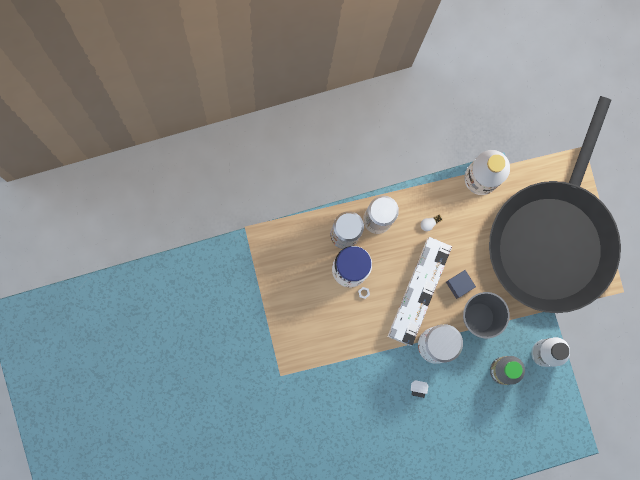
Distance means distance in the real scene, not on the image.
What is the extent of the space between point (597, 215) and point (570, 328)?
80.5 cm

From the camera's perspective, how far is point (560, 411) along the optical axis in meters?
2.455

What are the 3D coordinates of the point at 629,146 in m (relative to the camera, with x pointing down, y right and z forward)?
(-0.227, 0.751, 3.284)

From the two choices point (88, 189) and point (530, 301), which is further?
point (88, 189)

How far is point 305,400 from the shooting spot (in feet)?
8.004

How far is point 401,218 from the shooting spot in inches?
97.69

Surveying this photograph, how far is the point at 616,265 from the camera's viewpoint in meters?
2.443

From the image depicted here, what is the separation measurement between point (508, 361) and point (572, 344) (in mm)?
897

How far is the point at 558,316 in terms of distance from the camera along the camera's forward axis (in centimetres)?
323.3

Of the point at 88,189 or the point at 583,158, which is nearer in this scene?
the point at 583,158

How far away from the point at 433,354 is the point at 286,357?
280 millimetres

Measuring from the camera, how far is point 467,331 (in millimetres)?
2464

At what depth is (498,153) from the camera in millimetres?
2369

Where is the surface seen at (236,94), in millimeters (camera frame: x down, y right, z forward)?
(-324, -186, 3014)

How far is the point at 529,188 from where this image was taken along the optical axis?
2454 millimetres

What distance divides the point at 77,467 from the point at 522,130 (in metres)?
1.432

